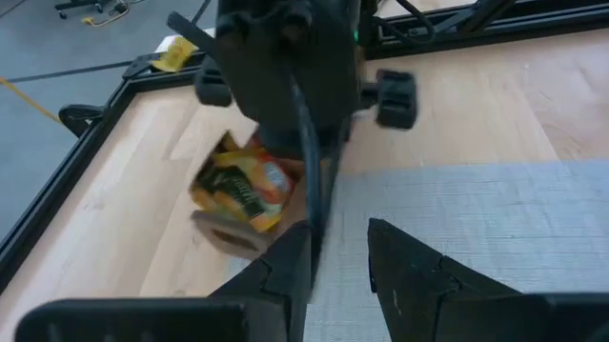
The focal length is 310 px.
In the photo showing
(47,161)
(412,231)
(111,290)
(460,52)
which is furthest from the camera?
(47,161)

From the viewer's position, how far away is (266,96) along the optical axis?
136 millimetres

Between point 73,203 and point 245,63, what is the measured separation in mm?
360

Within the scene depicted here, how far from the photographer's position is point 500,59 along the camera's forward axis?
364mm

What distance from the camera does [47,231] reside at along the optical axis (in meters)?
0.348

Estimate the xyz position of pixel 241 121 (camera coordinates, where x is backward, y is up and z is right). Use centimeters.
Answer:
(-39.5, 6.3, -8.0)

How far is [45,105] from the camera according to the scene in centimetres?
248.2

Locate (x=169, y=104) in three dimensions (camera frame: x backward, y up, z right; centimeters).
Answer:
(-45.8, 9.9, -20.0)

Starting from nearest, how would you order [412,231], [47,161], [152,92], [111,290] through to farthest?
1. [412,231]
2. [111,290]
3. [152,92]
4. [47,161]

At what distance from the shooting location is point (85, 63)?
2826 millimetres

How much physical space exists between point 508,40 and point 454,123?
16.1 centimetres

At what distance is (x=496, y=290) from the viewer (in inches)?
2.28

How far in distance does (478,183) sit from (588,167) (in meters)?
0.089

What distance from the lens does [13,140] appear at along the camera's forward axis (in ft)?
7.352

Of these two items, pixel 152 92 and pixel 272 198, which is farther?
pixel 152 92

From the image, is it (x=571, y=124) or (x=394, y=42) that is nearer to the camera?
(x=571, y=124)

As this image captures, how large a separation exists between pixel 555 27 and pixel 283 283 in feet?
1.551

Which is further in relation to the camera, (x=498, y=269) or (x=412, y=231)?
(x=412, y=231)

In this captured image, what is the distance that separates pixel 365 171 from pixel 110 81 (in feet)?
9.269

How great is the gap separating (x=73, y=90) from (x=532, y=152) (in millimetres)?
3172

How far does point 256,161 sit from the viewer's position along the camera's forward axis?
213 millimetres

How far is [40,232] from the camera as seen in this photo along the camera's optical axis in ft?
1.131

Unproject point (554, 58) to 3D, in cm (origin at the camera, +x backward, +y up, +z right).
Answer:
(-34.6, 12.8, 28.4)
